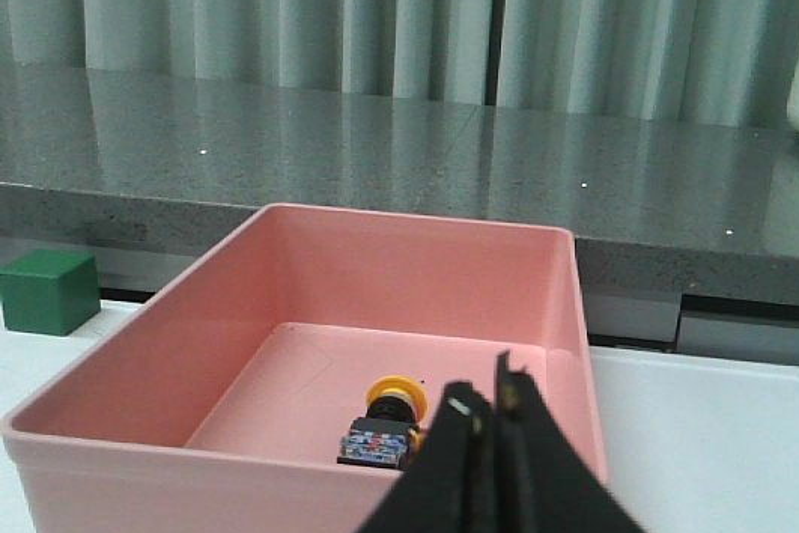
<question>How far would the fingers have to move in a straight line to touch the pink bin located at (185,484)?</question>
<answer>That's about 21.7 centimetres.</answer>
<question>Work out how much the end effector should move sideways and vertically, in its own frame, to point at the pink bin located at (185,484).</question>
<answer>Shift 11.7 centimetres left and 12.2 centimetres down.</answer>
